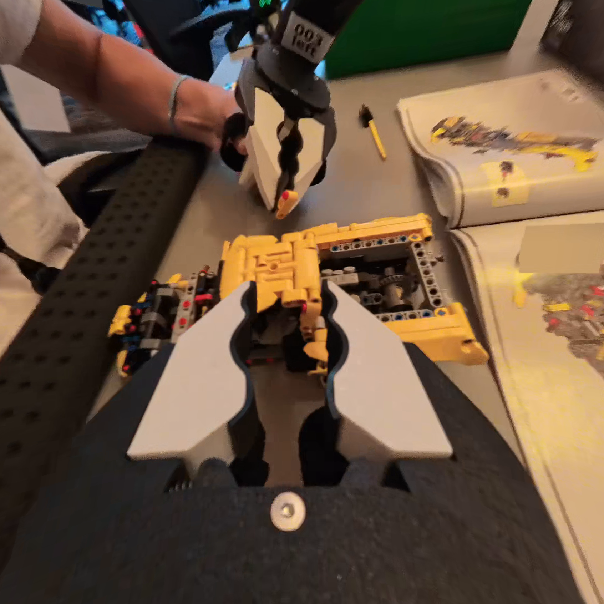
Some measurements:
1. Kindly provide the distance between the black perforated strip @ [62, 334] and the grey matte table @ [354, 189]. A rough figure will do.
12 inches.
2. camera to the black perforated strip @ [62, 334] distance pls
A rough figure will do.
9 inches.
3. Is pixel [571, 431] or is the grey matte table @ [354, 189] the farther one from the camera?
The grey matte table @ [354, 189].
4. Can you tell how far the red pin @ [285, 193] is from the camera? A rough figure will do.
8 inches.
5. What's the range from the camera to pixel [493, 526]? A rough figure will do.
2 inches.
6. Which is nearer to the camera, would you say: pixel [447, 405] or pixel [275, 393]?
Pixel [447, 405].
